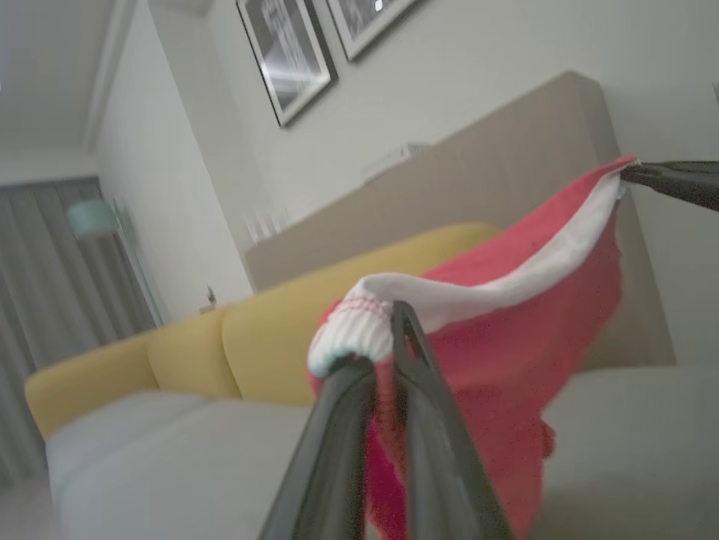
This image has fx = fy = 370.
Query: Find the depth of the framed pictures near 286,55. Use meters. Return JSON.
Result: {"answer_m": 1.609}
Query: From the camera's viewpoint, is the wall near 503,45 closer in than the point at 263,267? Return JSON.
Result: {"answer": true}
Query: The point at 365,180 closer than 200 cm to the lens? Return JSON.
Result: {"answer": true}
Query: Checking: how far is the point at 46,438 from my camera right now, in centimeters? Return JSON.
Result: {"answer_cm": 209.1}
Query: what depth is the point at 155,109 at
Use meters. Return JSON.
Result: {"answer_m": 2.086}
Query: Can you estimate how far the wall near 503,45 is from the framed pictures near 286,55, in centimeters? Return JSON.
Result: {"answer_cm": 97.0}
